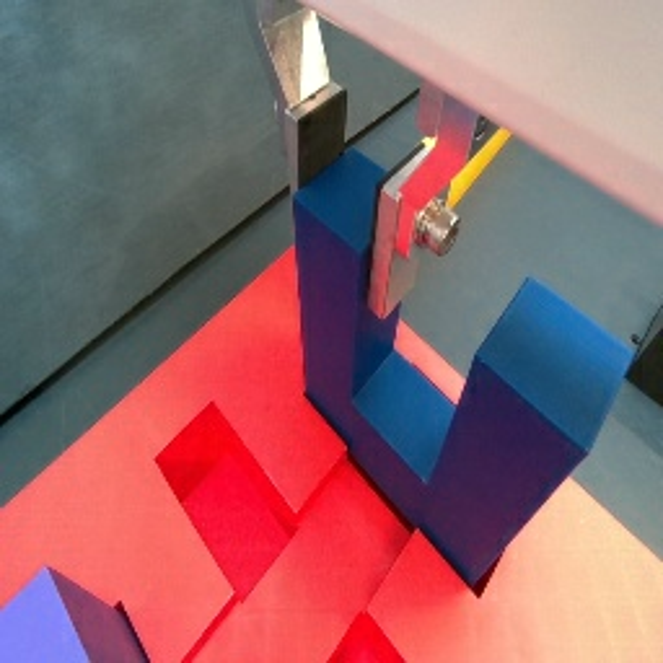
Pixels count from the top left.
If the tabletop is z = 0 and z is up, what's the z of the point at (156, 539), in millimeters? 54
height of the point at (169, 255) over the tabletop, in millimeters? 17
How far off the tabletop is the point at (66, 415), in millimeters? 0
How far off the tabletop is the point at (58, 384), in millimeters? 0
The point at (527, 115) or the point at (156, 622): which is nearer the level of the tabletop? point at (156, 622)
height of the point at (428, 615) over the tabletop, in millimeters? 54
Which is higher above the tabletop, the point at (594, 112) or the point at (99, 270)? point at (594, 112)
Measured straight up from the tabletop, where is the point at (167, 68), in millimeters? 85
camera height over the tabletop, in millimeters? 231
